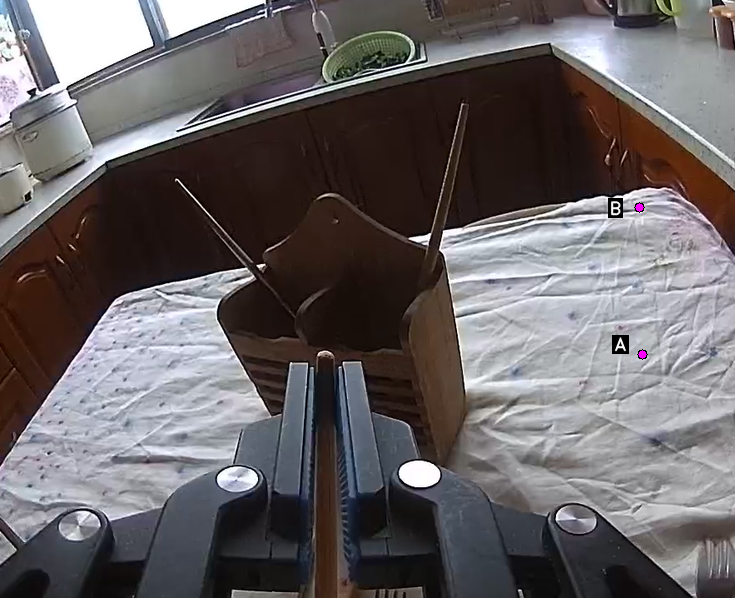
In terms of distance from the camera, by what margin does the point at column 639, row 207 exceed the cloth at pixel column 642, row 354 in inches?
6.4 inches
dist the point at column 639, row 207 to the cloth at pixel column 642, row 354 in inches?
9.5 inches
